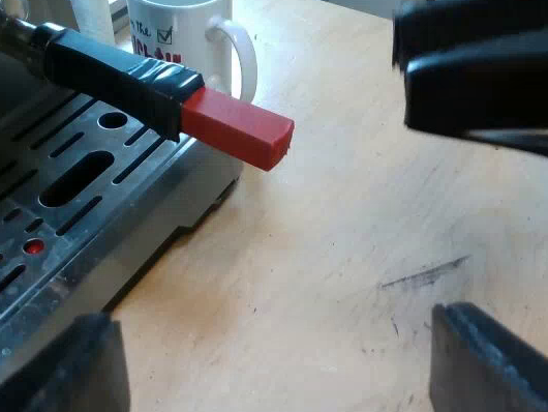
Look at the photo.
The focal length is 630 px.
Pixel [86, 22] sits 51.9 centimeters from the camera.
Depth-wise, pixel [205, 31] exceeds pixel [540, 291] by 7.0 centimeters.
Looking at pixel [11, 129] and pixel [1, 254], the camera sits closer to pixel [1, 254].
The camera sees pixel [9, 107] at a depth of 40.9 centimeters.
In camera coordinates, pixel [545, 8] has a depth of 21.5 centimeters.
